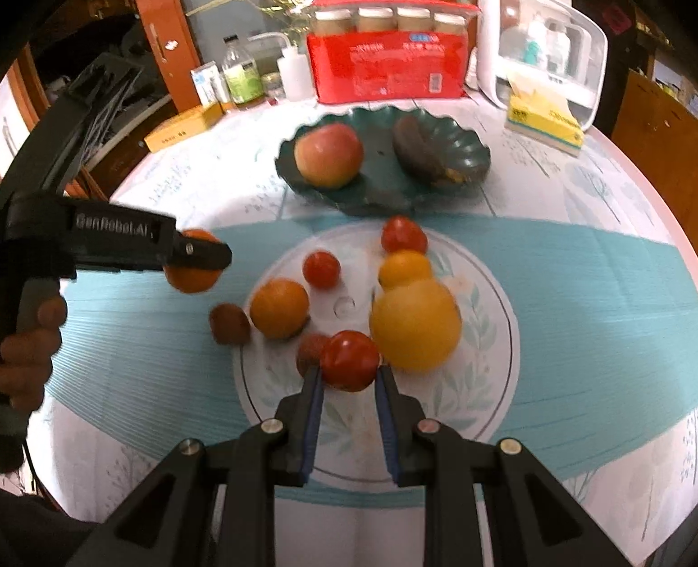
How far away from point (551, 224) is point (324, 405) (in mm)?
269

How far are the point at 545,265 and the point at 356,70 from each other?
419 mm

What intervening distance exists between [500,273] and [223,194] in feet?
1.02

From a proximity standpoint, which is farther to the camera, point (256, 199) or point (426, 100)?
point (426, 100)

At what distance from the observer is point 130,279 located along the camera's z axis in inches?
9.71

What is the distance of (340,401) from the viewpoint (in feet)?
0.52

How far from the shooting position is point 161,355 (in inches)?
7.42

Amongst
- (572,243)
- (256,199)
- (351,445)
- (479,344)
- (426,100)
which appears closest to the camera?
(351,445)

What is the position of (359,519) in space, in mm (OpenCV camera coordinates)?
(6, 134, 114)

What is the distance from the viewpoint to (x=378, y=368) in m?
0.12

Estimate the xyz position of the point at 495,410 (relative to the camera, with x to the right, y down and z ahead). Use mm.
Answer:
(92, 78, 141)

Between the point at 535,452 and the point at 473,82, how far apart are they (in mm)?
687

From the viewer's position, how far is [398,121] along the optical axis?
28.8cm

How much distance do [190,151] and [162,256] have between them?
465mm

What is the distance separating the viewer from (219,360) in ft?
0.60

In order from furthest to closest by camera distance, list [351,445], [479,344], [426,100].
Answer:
[426,100]
[479,344]
[351,445]

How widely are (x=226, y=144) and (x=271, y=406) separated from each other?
430mm

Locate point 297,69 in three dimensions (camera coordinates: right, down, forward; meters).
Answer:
(-0.104, -0.439, 0.430)

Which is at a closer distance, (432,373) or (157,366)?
(432,373)

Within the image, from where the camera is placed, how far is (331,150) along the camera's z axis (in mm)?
229

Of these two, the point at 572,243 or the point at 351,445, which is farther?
the point at 572,243

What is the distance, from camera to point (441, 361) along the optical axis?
13.9 cm

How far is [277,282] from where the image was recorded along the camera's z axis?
17.6 centimetres
